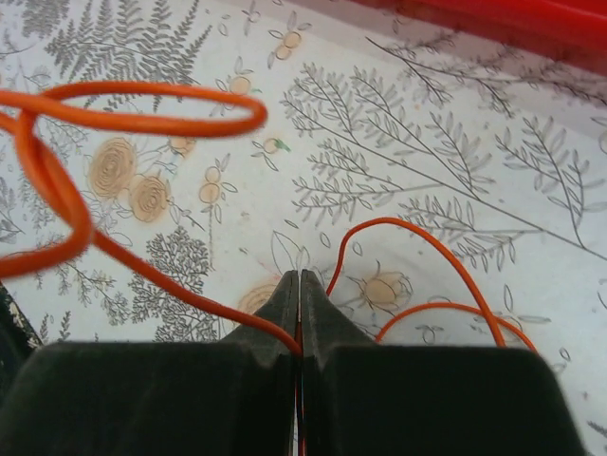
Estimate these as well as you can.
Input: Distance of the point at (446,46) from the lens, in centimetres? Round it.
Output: It's 16 cm away.
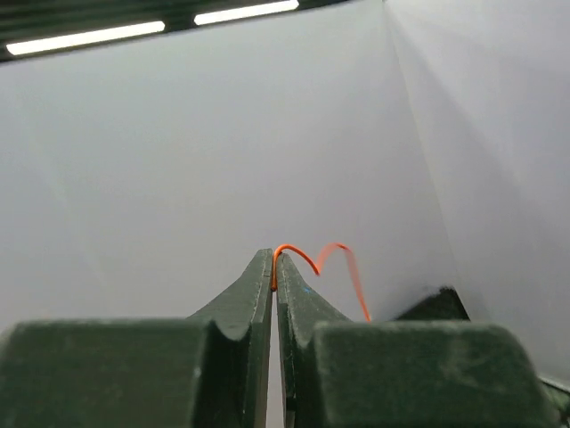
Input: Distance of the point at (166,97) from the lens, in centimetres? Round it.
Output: It's 62 cm away.
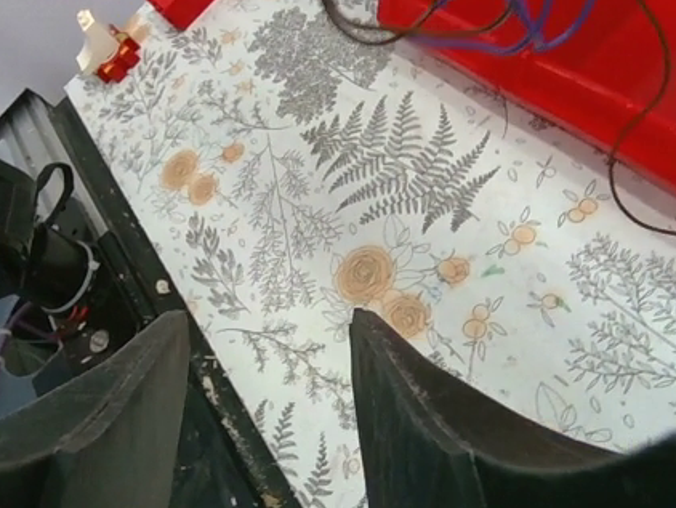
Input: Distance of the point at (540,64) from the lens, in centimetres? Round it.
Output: It's 36 cm away.
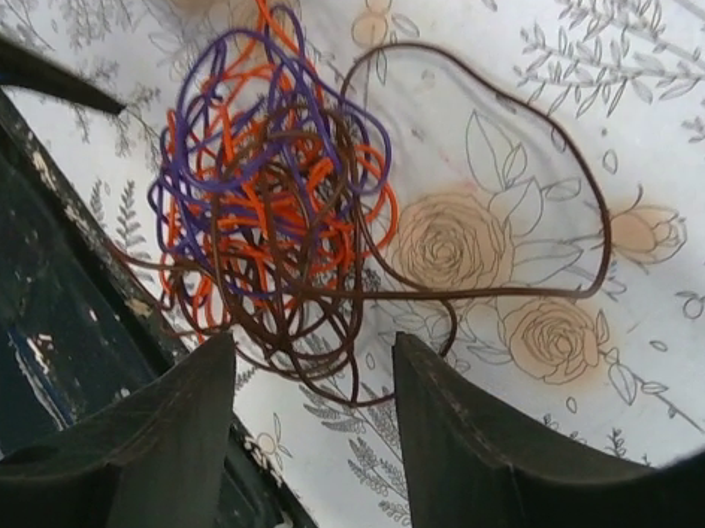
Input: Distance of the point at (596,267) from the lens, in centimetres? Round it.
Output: It's 17 cm away.
